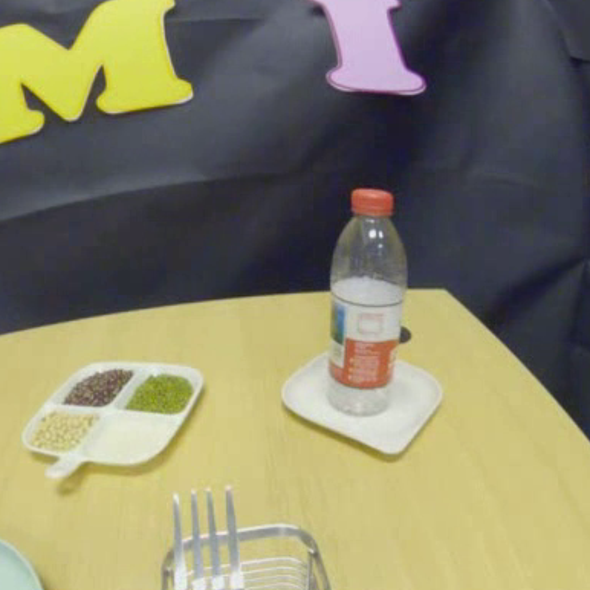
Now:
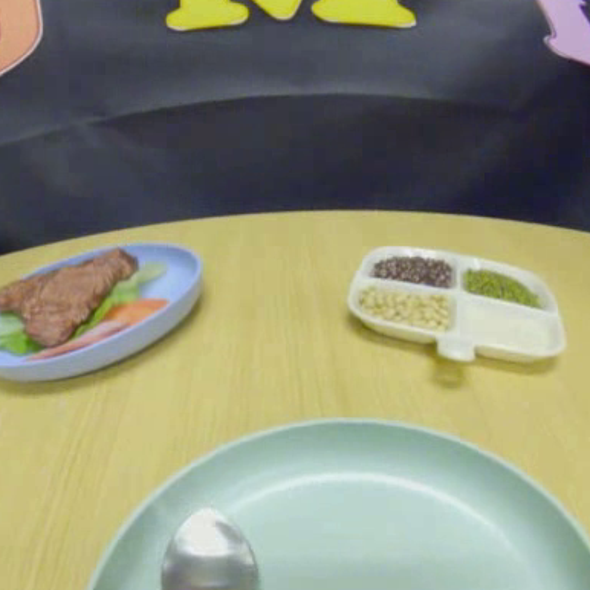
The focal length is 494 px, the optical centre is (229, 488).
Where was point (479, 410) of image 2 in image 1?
[74, 512]
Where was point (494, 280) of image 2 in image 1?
[158, 386]
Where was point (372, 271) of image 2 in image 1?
[66, 394]
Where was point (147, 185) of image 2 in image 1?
out of view
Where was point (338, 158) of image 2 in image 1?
[124, 256]
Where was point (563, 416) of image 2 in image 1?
[137, 509]
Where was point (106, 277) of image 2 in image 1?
out of view
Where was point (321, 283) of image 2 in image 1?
[35, 406]
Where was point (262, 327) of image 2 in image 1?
out of view
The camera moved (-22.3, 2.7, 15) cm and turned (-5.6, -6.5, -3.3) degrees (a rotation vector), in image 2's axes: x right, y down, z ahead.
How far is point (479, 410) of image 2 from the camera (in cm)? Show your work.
In image 1: (74, 512)
Lens distortion: too large to triangulate
Depth by eye ~ 24.9 cm
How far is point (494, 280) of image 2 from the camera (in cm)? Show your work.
In image 1: (158, 386)
Lens distortion: too large to triangulate
Depth by eye ~ 32.5 cm
